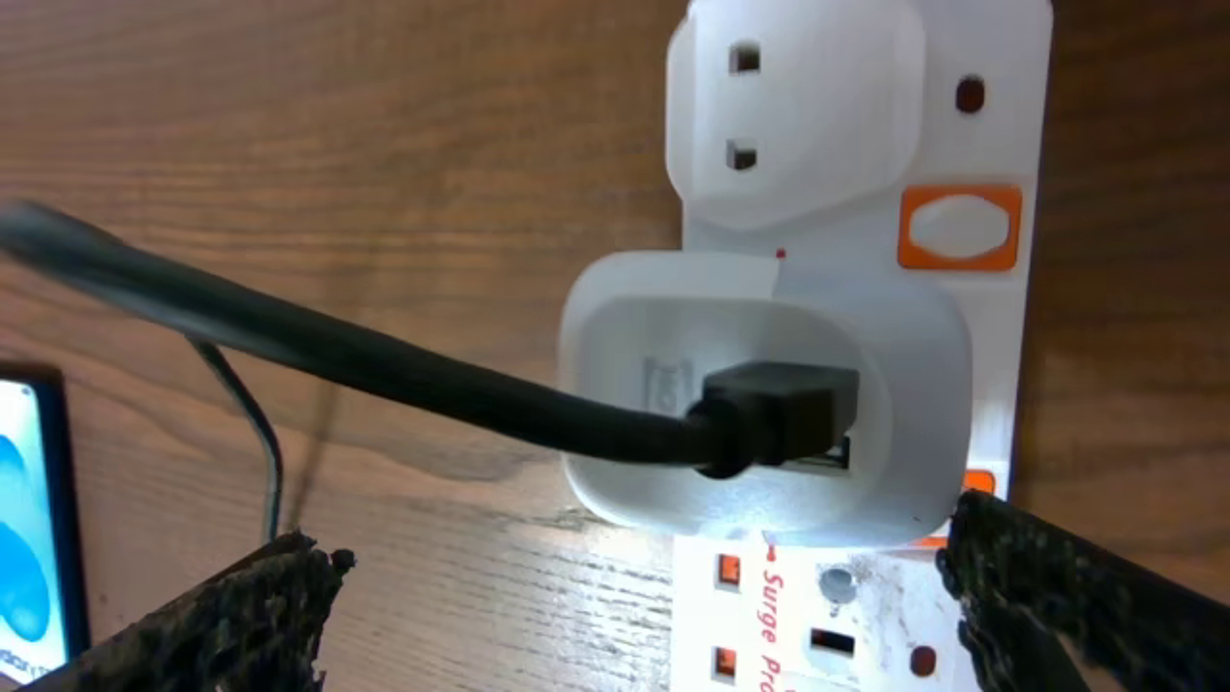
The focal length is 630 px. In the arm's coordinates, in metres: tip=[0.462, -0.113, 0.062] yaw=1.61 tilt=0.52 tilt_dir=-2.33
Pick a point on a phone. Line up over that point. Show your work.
Phone: at (45, 633)
Going straight down, the gripper lands at: (644, 534)
Gap right in the picture ≈ -0.317 m
Gap up in the picture ≈ -0.116 m
Picture right, in the arm's axes = (cos(yaw), sin(yaw)) = (cos(1.61), sin(1.61)) = (-0.039, 0.999)
Picture up, in the arm's axes = (-sin(yaw), cos(yaw)) = (-0.999, -0.039)
Move = gap right × picture right + gap up × picture up = -0.317 × (-0.039, 0.999) + (-0.116) × (-0.999, -0.039) = (0.128, -0.312) m
New position = tip + move = (0.462, -0.113) + (0.128, -0.312) = (0.590, -0.425) m
Length of the move = √(0.128² + (-0.312)²) = 0.337 m
Lined up before the move (within 0.02 m)? 0.337 ≥ 0.02, so no
